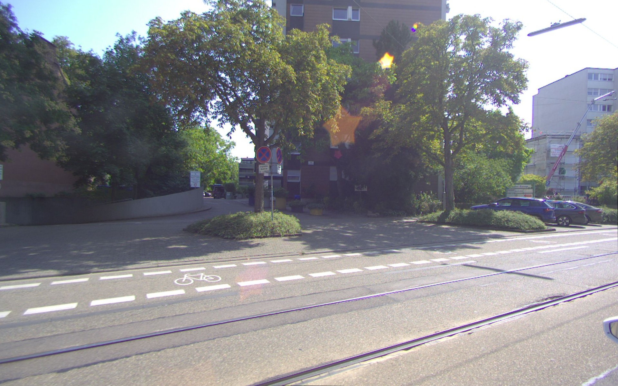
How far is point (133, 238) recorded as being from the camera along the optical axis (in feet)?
31.4

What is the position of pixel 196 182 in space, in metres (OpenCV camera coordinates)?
(-8.94, -0.97, 24.56)

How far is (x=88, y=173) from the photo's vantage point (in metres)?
19.7

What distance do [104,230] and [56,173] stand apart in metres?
26.5

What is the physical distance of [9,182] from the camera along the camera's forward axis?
25.9 metres

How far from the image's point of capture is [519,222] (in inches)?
596

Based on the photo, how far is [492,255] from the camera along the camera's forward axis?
8.27 m

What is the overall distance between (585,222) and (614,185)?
26461 mm

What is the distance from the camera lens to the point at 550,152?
51354mm

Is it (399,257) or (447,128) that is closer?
(399,257)

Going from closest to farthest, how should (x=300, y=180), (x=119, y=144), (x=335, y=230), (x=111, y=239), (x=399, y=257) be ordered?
(x=399, y=257), (x=111, y=239), (x=335, y=230), (x=119, y=144), (x=300, y=180)

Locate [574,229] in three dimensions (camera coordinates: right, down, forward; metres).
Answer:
(13.40, 1.68, 16.12)

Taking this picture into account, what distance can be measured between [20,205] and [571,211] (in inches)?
1591

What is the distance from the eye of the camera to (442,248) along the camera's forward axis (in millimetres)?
9340

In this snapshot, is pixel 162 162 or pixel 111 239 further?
pixel 162 162

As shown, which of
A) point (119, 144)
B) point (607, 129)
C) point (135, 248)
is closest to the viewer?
point (135, 248)

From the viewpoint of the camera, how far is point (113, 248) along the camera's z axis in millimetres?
8197

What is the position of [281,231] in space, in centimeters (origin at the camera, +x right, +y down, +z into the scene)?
(-107, 123, 1126)

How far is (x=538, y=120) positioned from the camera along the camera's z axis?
2738 inches

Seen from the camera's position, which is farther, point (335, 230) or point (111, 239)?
point (335, 230)

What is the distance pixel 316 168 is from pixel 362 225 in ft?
46.1

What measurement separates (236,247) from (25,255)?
15.4 ft

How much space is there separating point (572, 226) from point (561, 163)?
4463 cm
